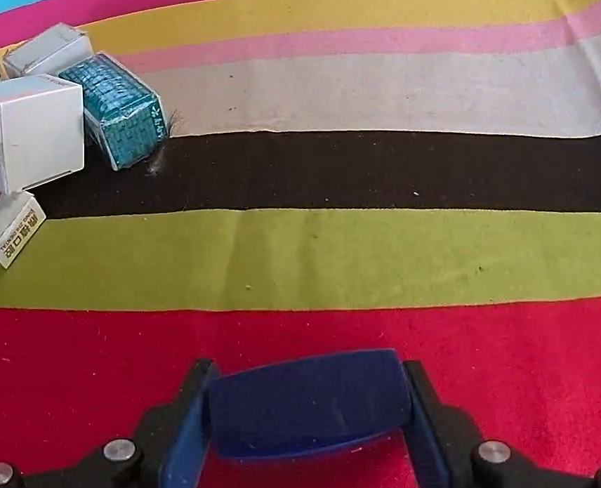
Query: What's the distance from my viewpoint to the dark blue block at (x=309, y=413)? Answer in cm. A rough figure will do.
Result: ~10 cm
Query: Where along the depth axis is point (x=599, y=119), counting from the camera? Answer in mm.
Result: ~179 mm
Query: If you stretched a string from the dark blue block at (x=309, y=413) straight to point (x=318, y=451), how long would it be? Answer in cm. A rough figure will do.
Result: ~1 cm
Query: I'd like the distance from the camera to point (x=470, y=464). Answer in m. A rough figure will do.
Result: ~0.07 m
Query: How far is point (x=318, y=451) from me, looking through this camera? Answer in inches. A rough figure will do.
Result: ~4 in
